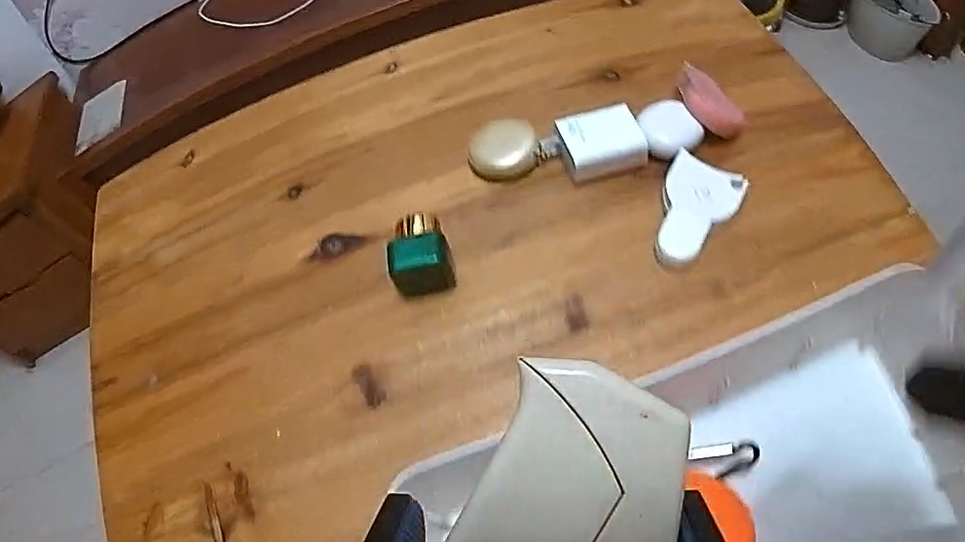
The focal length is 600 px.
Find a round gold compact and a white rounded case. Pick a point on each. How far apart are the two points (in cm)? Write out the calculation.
Round gold compact: at (504, 150), depth ≈ 40.2 cm
White rounded case: at (671, 123), depth ≈ 39.7 cm
Gap in the image plane ≈ 12.0 cm
Depth gap = 40.2 - 39.7 = 0.5 cm
Distance = √(gap in the image plane² + depth gap²) = √(12.0² + 0.5²) = 12.0 cm
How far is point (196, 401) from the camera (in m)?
0.364
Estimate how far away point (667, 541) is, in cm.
9.6
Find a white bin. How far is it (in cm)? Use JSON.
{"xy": [828, 473], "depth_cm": 32.2}
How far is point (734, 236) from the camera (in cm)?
38.6
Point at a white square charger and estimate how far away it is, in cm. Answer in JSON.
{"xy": [599, 145], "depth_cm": 38.7}
